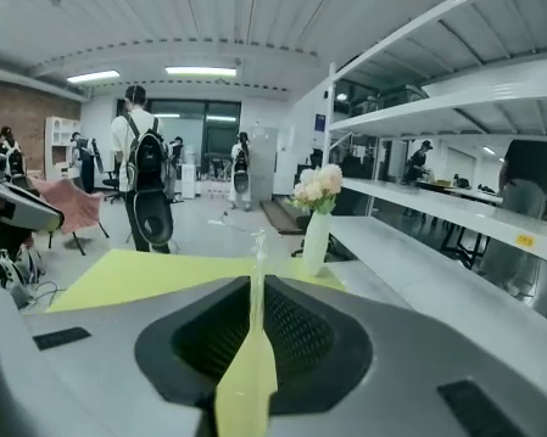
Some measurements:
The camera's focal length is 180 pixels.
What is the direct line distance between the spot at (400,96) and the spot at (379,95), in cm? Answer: ~18.6 centimetres
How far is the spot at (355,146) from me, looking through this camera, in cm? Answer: ~506.2 centimetres
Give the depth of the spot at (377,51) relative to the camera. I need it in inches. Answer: ~29.0 inches
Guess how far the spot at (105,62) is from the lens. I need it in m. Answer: ~1.863 metres
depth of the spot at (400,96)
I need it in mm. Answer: ~832 millimetres
